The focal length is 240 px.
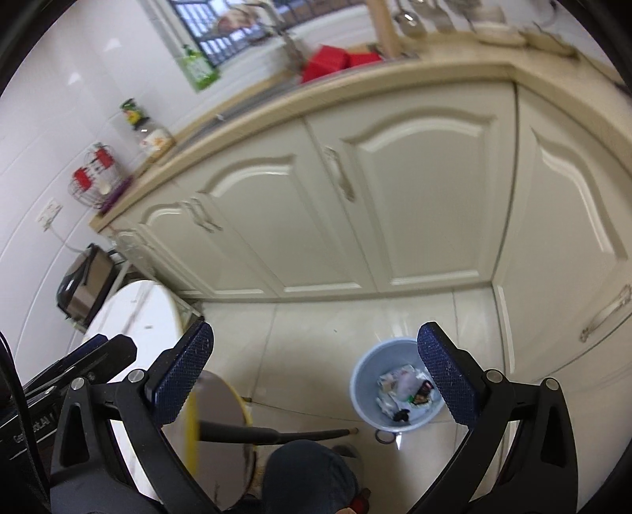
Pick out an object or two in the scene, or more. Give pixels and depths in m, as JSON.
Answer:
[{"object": "tiled floor", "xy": [316, 348], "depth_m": 0.972}]

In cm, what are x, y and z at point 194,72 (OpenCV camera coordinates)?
(-55.9, -85.2, 80.5)

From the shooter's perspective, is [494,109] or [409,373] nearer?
[494,109]

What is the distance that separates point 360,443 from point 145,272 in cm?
121.2

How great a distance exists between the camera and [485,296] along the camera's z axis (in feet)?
2.558

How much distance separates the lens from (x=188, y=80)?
2.747 ft

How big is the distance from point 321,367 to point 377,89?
3.062 feet

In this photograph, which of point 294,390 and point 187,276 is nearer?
point 294,390

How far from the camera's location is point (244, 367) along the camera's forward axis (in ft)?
3.419

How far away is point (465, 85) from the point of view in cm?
29.4

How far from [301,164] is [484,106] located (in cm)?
41.0

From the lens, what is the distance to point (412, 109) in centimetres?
36.7

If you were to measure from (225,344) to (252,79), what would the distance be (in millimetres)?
1288

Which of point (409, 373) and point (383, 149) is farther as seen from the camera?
point (409, 373)

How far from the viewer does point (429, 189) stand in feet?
1.652

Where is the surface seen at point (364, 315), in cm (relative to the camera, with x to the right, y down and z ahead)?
(21.1, 24.9, 97.9)

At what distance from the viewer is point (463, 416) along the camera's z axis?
59 mm

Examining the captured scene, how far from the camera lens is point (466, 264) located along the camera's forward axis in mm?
683
